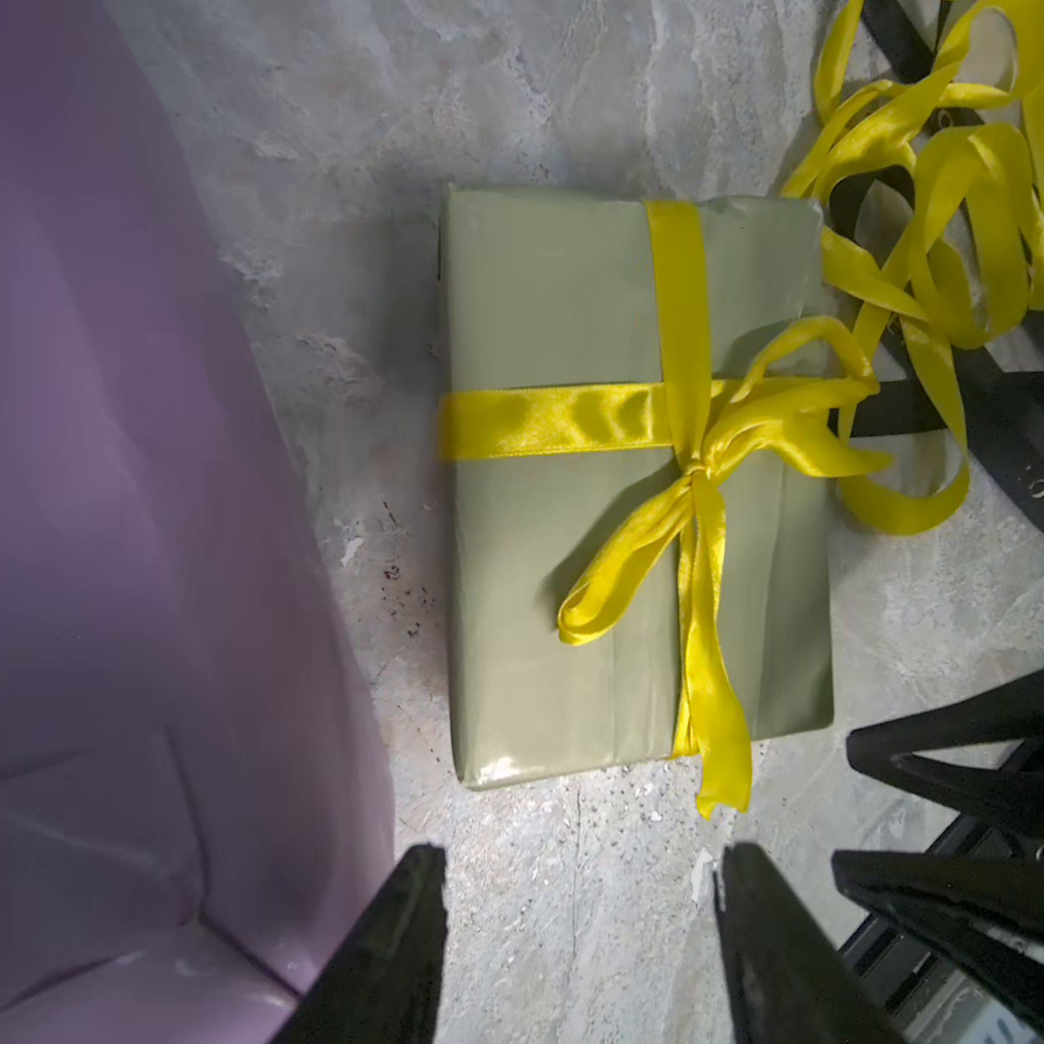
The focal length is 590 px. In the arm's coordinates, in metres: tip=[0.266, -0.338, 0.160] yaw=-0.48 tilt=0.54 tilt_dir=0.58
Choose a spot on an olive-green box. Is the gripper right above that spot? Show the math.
Olive-green box: at (569, 543)
Where the gripper would land: (499, 703)
Error right in the image ≈ 0.023 m
Error up in the image ≈ 0.047 m
Image right, in the arm's axes = (cos(yaw), sin(yaw)) = (cos(-0.48), sin(-0.48)) = (0.887, -0.462)
Image up, in the arm's axes = (-sin(yaw), cos(yaw)) = (0.462, 0.887)
Move = error right · image right + error up · image up = 0.023 · (0.887, -0.462) + 0.047 · (0.462, 0.887) = (0.042, 0.031) m
Target = tip + move = (0.266, -0.338) + (0.042, 0.031) = (0.308, -0.307) m
Distance to move = √(0.042² + 0.031²) = 0.052 m
Lined up (within 0.02 m)? 0.052 ≥ 0.02, so no
